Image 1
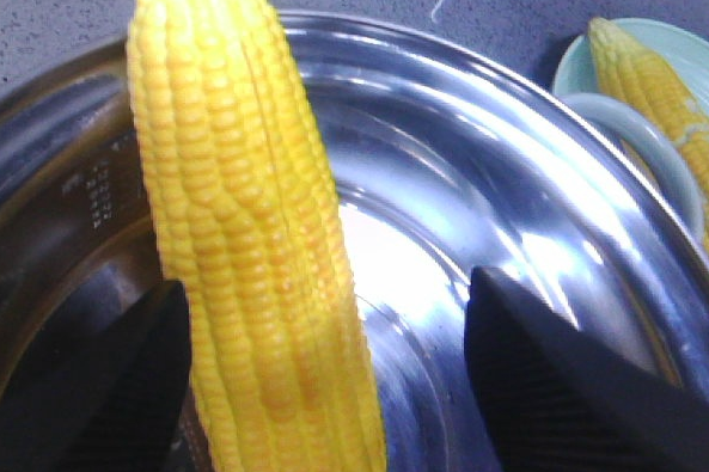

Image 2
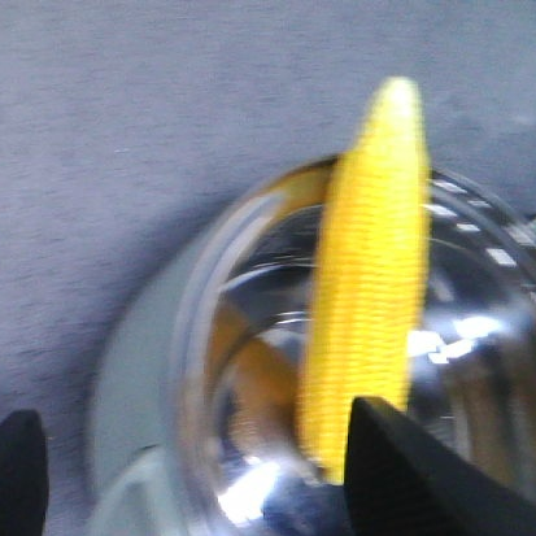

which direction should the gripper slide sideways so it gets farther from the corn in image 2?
left
